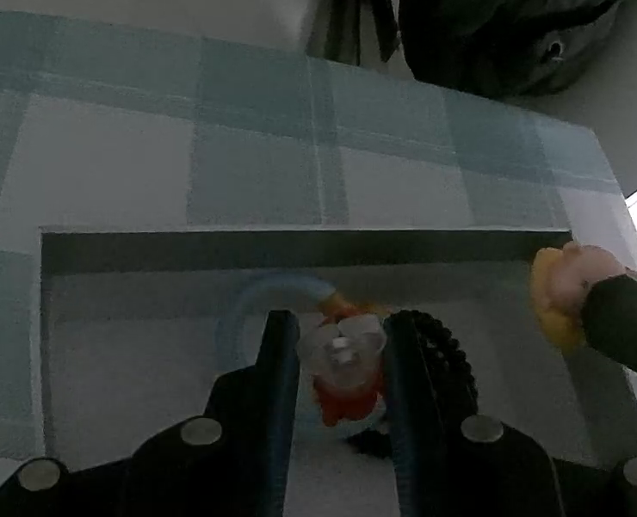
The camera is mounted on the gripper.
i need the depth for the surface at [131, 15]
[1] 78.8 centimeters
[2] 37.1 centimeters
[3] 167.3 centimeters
[1]
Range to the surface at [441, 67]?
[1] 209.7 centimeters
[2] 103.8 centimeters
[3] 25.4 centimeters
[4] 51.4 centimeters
[4]
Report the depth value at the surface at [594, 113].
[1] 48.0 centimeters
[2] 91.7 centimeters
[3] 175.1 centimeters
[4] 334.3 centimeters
[1]
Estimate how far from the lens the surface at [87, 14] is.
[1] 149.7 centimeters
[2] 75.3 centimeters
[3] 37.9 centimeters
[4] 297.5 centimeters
[2]
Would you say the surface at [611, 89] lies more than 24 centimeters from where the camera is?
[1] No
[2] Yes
[2]
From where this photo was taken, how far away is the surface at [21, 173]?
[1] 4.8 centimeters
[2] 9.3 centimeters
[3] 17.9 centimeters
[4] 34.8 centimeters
[3]
